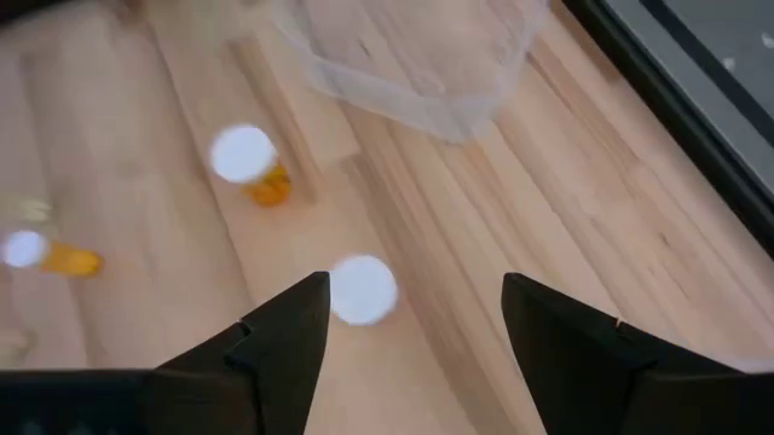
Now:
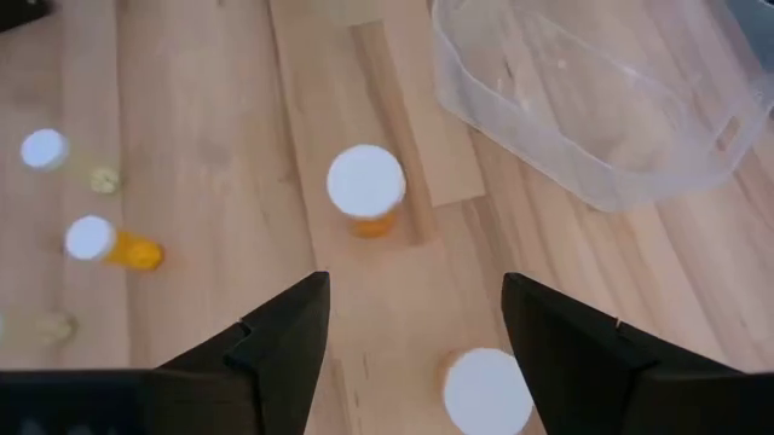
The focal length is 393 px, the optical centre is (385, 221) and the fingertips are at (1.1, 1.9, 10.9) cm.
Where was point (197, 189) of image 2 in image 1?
[120, 201]
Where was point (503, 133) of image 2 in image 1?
[367, 100]
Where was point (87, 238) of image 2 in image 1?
[23, 249]
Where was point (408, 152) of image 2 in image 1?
[292, 132]
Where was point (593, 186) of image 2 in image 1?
[445, 125]
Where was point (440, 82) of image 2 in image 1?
[309, 71]
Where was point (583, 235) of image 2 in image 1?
[447, 169]
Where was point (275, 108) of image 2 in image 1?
[175, 121]
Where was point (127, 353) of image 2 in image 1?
[83, 349]
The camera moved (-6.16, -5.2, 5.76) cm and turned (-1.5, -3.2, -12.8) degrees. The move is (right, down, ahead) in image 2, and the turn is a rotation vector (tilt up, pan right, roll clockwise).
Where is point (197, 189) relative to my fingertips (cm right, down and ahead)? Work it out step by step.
Same point in image 1: (120, 201)
Lens distortion: small
Corrected for the turn = (120, 201) rotated by (1.5, 3.2, 12.8) degrees = (161, 138)
Disparity in y = 138 − 189 = -51 px
Pixels from centre = 138 − 221 = -83 px
Depth = (focal length × move down − pixels from centre × move ahead) / disparity = (393 × (-5.2) − (-83) × 5.76) / (-51) = (-2043.6 − (-478.08)) / (-51) = -1565.52 / (-51) = 30.7 cm
Right of the camera = (x − centre x) × depth / focal length = (197 − 385) × 30.7 / 393 = -14.7 cm
Down from the camera = (y − centre y) × depth / focal length = (189 − 221) × 30.7 / 393 = -2.5 cm
Offset = (right, down, depth) − fingertips = (-14.7, -2.5, 30.7) − (1.1, 1.9, 10.9) = (-15.8, -4.4, 19.8) cm
Between the fingers? no
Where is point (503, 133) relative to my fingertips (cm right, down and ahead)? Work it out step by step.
Same point in image 1: (367, 100)
Lens distortion: small
Corrected for the turn = (367, 100) rotated by (1.5, 3.2, 12.8) degrees = (417, 90)
Disparity in x = 417 − 503 = -86 px
Pixels from centre = 417 − 385 = 32 px
Depth = (focal length × move right − pixels from centre × move ahead) / disparity = (393 × (-6.16) − 32 × 5.76) / (-86) = (-2420.88 − 184.32) / (-86) = -2605.2 / (-86) = 30.3 cm
Right of the camera = (x − centre x) × depth / focal length = (503 − 385) × 30.3 / 393 = 9.1 cm
Down from the camera = (y − centre y) × depth / focal length = (133 − 221) × 30.3 / 393 = -6.8 cm
Offset = (right, down, depth) − fingertips = (9.1, -6.8, 30.3) − (1.1, 1.9, 10.9) = (8.0, -8.7, 19.4) cm
Between the fingers? no
